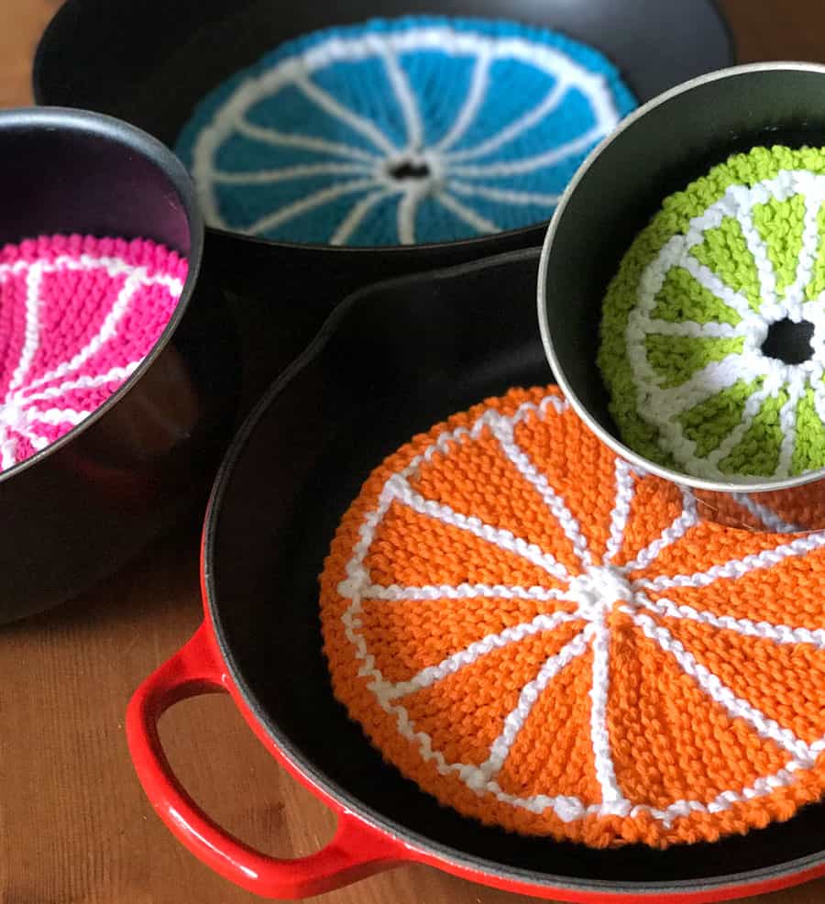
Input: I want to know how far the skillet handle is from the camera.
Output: Estimated at 57.6cm.
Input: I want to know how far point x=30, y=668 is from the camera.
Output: Estimated at 67.9cm.
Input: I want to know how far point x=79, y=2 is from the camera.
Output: Estimated at 78.3cm.
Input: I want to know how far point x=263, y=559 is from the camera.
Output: Estimated at 67.6cm.
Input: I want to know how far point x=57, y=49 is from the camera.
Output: Estimated at 77.9cm.
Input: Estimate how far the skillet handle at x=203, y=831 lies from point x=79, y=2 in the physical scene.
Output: 42.3cm or so.
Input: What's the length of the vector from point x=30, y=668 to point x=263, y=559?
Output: Close to 11.0cm.
